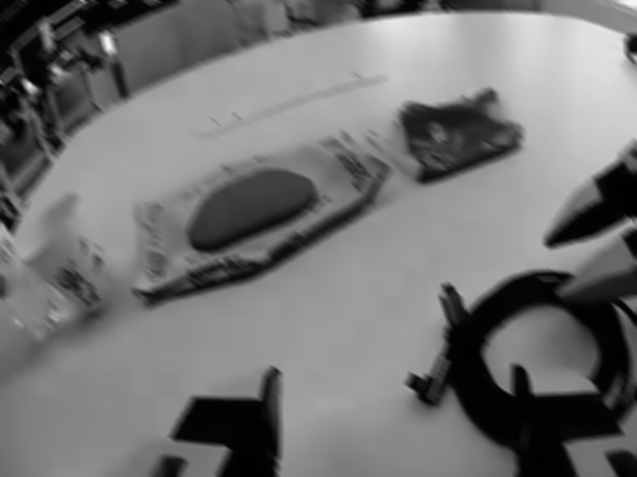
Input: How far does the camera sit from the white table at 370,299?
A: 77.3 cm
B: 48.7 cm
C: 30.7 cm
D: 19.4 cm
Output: D
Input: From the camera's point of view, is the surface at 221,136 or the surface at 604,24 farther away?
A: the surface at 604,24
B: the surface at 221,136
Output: A
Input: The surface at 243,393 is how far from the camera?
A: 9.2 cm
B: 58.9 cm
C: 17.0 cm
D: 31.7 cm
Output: A
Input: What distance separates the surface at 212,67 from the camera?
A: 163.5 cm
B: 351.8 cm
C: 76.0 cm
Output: C
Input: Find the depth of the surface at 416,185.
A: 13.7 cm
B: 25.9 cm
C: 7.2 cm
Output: B
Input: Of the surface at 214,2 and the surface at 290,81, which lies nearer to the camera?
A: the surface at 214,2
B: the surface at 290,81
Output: B
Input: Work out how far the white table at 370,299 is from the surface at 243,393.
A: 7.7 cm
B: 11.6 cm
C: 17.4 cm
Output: B
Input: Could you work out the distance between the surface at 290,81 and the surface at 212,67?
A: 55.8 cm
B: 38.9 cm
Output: B
